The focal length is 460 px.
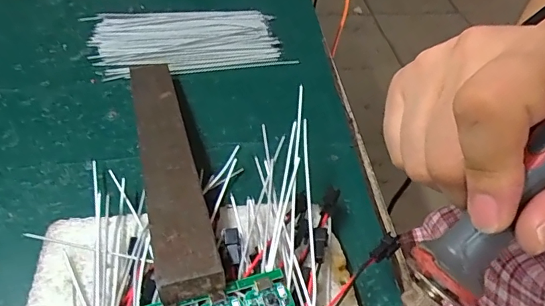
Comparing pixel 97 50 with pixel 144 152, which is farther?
pixel 97 50

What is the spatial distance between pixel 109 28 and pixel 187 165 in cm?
21.0

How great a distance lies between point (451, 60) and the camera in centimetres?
17.7

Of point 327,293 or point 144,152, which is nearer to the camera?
point 327,293

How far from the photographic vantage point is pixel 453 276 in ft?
0.510

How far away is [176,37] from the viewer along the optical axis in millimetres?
400

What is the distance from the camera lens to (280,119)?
0.341 m

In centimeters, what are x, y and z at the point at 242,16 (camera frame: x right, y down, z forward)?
(-2.8, -12.8, 43.3)

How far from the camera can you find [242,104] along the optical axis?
0.355 meters

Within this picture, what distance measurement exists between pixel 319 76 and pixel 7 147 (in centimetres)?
24.1

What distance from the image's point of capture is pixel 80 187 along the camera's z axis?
28.7 centimetres

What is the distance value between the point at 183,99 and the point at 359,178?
145mm

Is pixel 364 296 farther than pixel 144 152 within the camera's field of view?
No

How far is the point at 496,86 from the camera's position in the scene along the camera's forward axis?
5.41 inches

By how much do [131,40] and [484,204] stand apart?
1.087ft

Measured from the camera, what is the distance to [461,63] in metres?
0.171

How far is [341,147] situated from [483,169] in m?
0.181

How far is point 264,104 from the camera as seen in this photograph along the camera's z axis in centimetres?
35.5

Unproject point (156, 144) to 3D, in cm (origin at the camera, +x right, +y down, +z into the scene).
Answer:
(-7.0, -0.5, 27.7)

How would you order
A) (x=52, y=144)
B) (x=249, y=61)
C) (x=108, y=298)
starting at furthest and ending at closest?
(x=249, y=61), (x=52, y=144), (x=108, y=298)

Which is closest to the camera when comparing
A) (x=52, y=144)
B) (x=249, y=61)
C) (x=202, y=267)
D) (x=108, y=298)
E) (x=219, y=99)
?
(x=202, y=267)

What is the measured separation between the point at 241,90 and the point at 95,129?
0.114 m

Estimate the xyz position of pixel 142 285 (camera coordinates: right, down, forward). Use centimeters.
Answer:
(-6.4, 6.6, 22.7)
